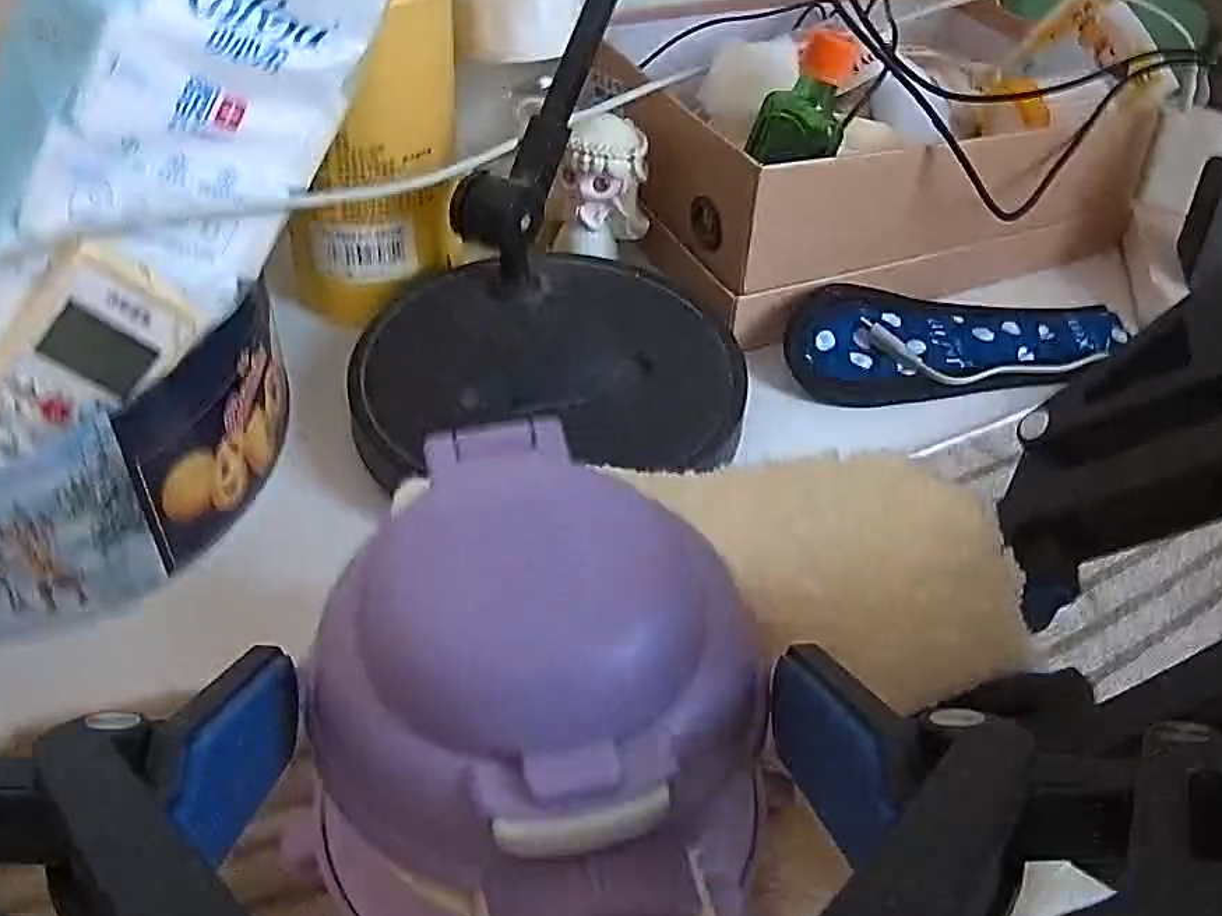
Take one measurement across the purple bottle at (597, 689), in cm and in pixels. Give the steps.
Actual span ≈ 6.3 cm
Edges: (308, 684), (764, 693)
Span in the image = √((764 - 308)² + (693 - 684)²) = 456 px
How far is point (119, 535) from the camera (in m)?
0.349
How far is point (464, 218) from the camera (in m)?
0.423
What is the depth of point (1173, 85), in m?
0.484
